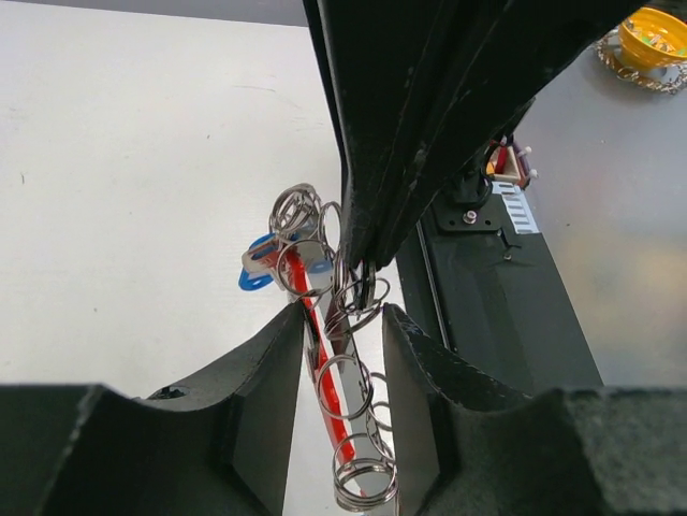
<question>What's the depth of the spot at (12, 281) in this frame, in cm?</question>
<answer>About 33.5 centimeters.</answer>
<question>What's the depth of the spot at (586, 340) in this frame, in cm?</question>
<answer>About 39.0 centimeters.</answer>
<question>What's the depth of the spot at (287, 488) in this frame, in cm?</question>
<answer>About 29.2 centimeters.</answer>
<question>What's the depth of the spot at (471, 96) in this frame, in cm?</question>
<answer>About 7.6 centimeters.</answer>
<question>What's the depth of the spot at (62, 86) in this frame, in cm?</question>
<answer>About 45.2 centimeters.</answer>
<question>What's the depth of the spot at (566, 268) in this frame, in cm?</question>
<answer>About 43.0 centimeters.</answer>
